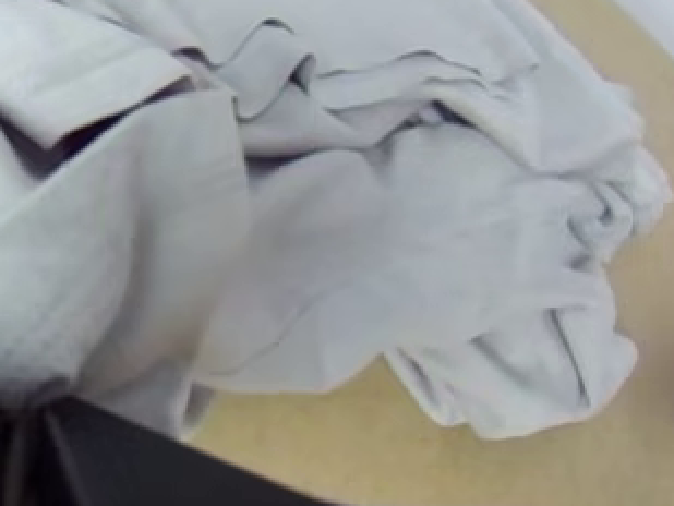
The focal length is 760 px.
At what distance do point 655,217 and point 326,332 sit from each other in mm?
260

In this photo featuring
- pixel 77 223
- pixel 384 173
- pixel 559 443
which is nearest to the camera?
pixel 77 223

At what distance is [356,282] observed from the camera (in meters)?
0.304

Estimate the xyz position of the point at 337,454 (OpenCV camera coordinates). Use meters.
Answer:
(0.004, 0.083, 0.310)

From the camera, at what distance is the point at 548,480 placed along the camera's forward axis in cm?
38.7

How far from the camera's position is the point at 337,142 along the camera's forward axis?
1.017ft

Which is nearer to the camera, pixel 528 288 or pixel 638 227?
pixel 528 288

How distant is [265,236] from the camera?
0.927 ft

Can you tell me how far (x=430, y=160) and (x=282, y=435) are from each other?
5.24 inches

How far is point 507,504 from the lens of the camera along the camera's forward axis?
364mm

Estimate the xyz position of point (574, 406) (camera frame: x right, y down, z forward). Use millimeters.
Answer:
(122, 73, 355)

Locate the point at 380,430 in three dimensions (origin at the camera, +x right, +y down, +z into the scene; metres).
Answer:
(0.022, 0.076, 0.326)

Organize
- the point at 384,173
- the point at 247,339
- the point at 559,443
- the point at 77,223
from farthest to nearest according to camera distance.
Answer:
1. the point at 559,443
2. the point at 384,173
3. the point at 247,339
4. the point at 77,223

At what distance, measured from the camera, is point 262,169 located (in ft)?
0.945

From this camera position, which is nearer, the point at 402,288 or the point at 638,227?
the point at 402,288

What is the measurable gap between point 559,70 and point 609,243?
0.356ft

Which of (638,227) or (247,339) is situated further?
(638,227)

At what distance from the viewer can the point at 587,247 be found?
40.0 cm

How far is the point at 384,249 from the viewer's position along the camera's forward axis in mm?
315

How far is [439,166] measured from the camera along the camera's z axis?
0.336 metres

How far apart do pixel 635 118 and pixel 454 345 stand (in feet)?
0.505

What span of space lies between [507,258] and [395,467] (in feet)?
0.337

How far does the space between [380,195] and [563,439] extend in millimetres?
187
